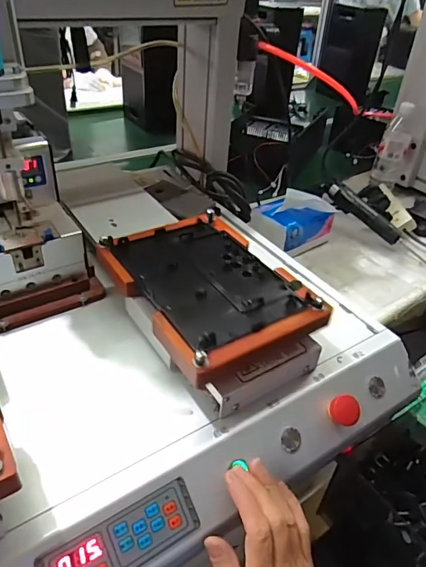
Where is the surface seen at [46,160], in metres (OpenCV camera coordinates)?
(-0.187, -0.138, 0.493)

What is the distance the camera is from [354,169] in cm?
124.5

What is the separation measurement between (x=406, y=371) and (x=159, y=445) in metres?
0.28

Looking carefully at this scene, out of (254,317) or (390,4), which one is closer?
(254,317)

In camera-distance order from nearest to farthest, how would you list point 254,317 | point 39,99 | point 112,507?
point 112,507 < point 254,317 < point 39,99

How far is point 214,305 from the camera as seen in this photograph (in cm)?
42.6

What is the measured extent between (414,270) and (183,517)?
681mm

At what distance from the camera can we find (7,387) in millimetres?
407

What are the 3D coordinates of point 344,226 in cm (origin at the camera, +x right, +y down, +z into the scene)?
(27.6, -11.9, 92.4)

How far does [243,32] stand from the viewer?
24.17 inches

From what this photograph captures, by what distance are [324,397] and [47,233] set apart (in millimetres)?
334

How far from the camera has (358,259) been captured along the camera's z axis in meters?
0.88

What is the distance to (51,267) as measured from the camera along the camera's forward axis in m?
0.48

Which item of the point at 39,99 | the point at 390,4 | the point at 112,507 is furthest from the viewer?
the point at 390,4

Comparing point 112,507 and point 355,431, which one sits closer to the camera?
point 112,507

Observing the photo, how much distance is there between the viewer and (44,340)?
0.46 meters

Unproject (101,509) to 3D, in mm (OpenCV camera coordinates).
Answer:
(-84, 170, 330)

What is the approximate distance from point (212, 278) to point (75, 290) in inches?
6.52

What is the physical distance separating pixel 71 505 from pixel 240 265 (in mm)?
275

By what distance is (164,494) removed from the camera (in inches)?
13.63

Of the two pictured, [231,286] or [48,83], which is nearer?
[231,286]

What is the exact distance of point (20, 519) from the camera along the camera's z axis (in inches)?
12.43

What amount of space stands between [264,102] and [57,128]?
72.1cm
